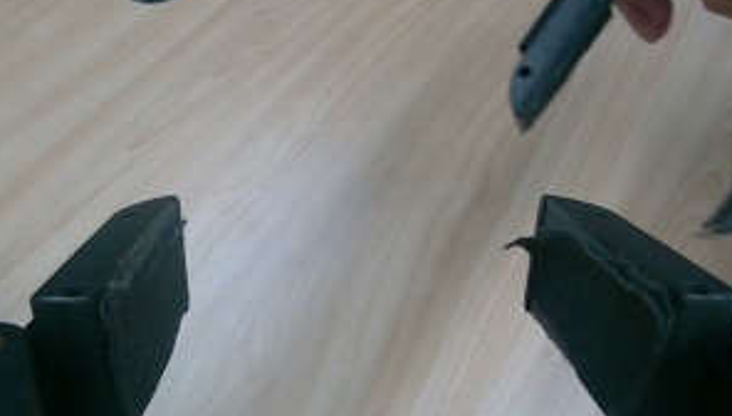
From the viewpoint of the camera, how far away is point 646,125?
362 millimetres

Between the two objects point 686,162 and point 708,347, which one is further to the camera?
point 686,162

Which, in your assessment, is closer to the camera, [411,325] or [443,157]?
[411,325]

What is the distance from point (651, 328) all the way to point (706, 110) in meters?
0.360

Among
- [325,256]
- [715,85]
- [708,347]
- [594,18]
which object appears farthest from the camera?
[715,85]

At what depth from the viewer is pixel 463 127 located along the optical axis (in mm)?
349

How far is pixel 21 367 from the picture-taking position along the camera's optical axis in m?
0.060

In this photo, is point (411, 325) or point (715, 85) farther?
point (715, 85)

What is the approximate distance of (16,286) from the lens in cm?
26.6

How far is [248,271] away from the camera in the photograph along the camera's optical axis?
11.12 inches

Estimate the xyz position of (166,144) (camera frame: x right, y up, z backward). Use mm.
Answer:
(-122, 39, -322)

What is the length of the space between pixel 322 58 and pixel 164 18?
0.120 meters

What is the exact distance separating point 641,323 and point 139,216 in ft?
0.259

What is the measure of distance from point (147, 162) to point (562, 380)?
258mm

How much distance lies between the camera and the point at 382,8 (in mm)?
404

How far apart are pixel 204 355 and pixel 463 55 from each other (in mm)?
263

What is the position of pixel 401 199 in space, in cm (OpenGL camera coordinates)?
(2.0, 0.5, -31.5)

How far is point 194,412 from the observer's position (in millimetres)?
242

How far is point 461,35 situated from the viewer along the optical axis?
39.5cm

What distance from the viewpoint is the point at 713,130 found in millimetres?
364

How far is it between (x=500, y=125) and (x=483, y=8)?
112 mm

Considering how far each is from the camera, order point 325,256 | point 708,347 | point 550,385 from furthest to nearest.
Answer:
point 325,256 > point 550,385 > point 708,347

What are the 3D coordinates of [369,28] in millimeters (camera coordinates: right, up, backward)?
(2, 127, -391)
